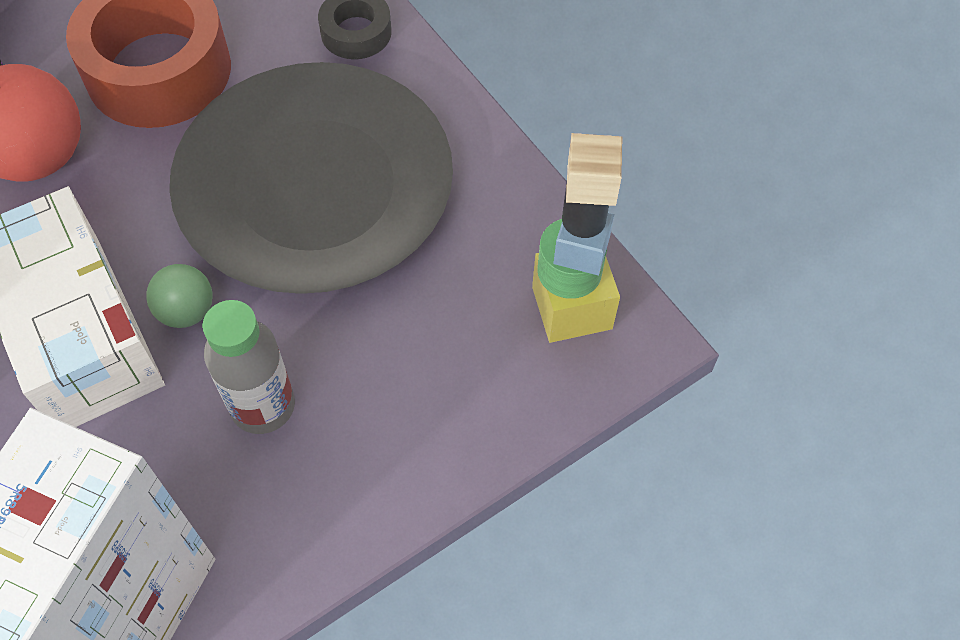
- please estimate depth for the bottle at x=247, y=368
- around 25.5in
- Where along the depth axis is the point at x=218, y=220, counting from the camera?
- around 31.0in
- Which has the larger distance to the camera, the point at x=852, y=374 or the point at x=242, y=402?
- the point at x=852, y=374
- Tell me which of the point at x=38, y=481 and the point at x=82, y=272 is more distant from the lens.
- the point at x=82, y=272
